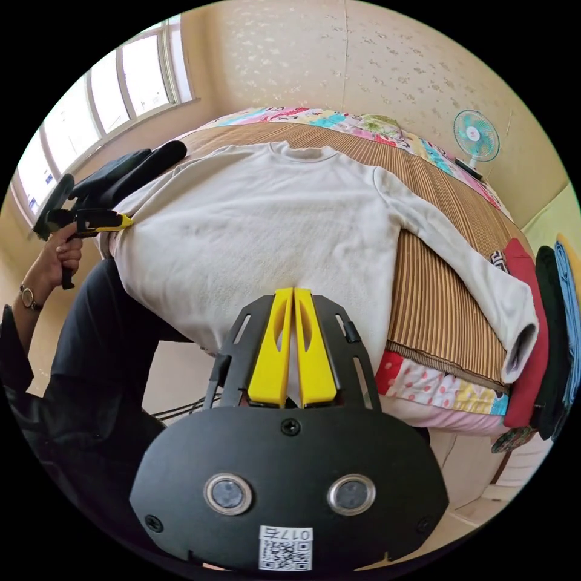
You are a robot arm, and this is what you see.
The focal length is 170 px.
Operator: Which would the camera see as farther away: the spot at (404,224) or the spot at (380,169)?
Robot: the spot at (380,169)
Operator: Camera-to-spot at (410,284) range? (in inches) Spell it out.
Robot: seven inches
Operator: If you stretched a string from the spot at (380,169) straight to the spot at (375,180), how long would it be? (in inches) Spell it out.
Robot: two inches
